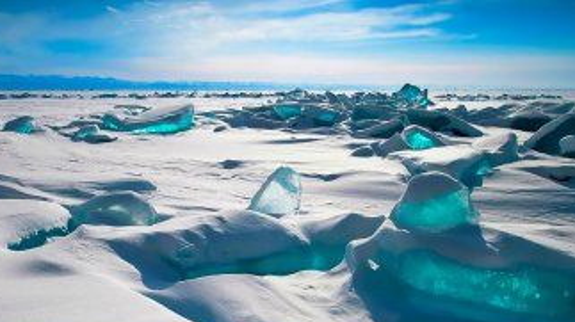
Seen from the camera, the teal ice slab seen at x=437, y=212 lies at a depth of 3.3 m.
Straight-line distance, the spot at x=401, y=296 to the teal ice slab seen at x=437, y=212: 0.5 m.
The spot at x=476, y=297 appears at a camera distance of 3.0 m.
Measured in 3D, the distance from the spot at x=223, y=246 to the spot at x=488, y=297 is 1.3 m.
